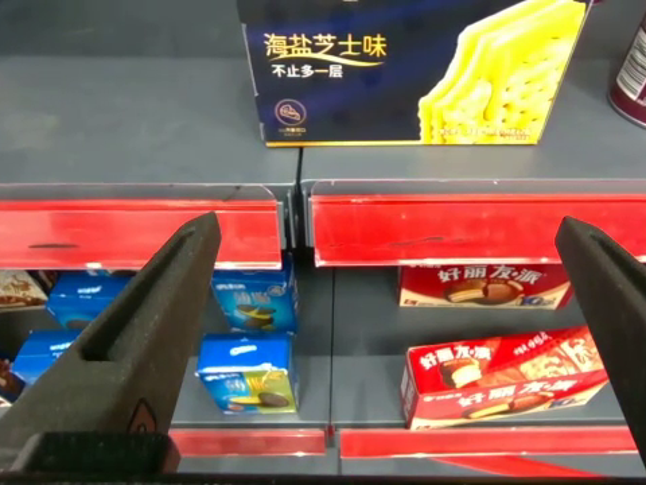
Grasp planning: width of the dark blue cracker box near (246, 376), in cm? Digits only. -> 10.2
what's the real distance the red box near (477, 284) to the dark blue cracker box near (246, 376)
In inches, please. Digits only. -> 13.0
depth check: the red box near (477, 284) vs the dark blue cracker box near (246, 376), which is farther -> red box
